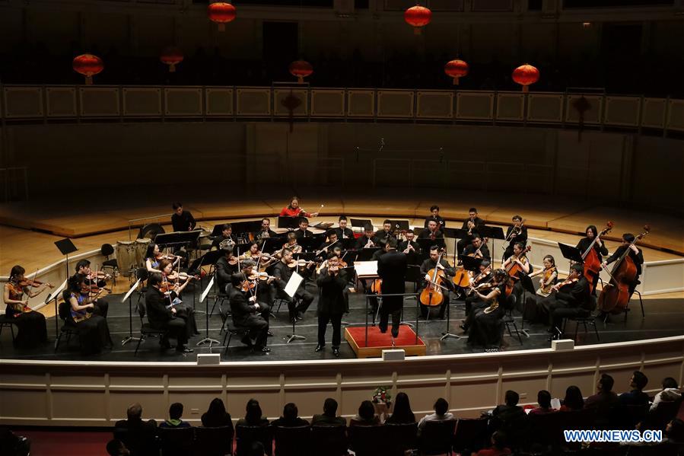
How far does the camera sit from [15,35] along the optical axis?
21.5 metres

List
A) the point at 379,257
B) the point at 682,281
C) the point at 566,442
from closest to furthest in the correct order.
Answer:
the point at 566,442 → the point at 379,257 → the point at 682,281

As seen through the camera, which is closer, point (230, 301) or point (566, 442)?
point (566, 442)

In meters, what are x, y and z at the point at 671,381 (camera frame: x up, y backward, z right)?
(-1.77, -9.44, 3.81)

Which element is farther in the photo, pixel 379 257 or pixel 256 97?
pixel 256 97

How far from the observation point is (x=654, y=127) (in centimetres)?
1975

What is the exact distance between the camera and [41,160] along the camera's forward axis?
2152 cm

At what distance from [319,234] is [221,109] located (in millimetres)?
7449

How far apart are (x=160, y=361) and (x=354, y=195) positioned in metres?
11.5

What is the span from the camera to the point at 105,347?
478 inches

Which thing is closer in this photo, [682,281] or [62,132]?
[682,281]

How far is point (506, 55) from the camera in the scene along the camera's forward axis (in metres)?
24.1

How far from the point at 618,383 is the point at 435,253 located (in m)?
3.75

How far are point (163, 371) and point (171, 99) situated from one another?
1223cm

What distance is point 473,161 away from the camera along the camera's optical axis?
23906mm

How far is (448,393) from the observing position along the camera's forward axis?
10.7 m

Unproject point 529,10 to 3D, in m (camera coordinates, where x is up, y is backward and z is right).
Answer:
(5.83, -21.89, 5.02)

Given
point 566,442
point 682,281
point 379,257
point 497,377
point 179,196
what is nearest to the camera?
point 566,442

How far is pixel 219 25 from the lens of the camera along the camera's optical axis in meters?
17.5

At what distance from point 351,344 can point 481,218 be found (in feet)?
27.3

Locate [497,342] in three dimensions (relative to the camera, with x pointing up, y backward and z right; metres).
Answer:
(-1.77, -12.57, 2.39)

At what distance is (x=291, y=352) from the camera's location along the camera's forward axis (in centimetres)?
1221

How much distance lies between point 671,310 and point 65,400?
1021cm
